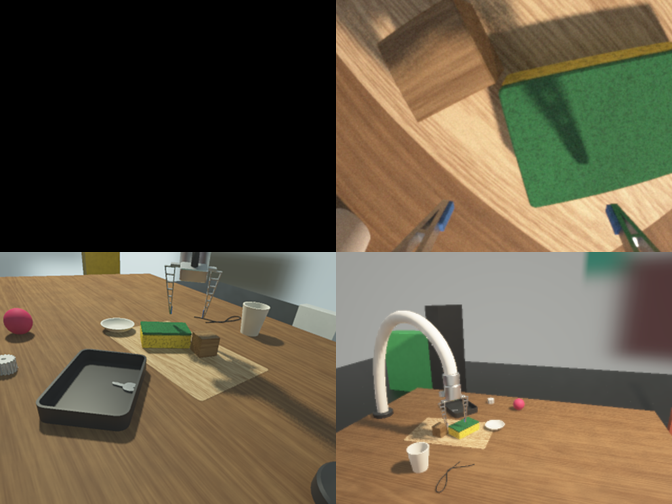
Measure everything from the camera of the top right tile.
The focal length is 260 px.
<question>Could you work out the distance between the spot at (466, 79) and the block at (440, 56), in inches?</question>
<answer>~0.6 in</answer>
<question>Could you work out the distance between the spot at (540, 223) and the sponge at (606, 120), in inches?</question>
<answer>~4.3 in</answer>
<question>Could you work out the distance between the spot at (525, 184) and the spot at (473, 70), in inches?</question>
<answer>~2.6 in</answer>
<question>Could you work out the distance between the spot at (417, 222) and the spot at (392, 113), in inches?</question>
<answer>~3.9 in</answer>
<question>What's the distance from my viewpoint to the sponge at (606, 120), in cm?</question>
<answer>Maybe 11.8 cm.</answer>
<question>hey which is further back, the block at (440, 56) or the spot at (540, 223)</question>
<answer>The spot at (540, 223) sits farther back.</answer>
